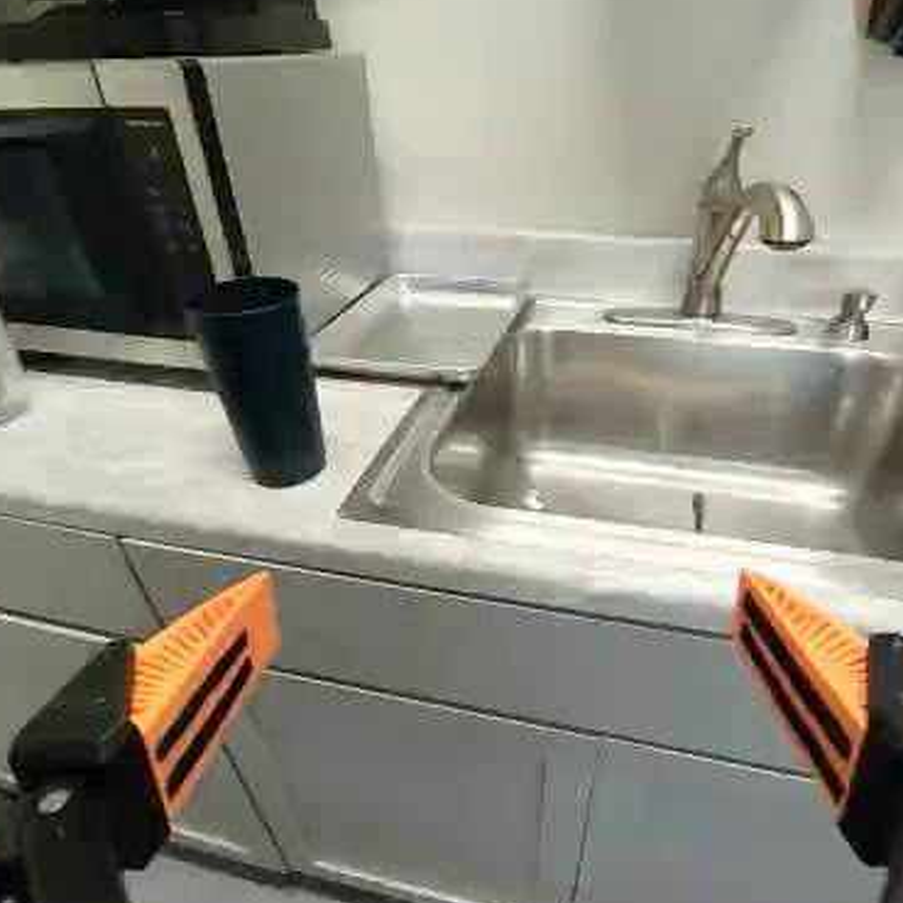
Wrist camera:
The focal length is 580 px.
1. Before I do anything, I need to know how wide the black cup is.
approximately 73 mm
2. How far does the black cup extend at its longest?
approximately 179 mm
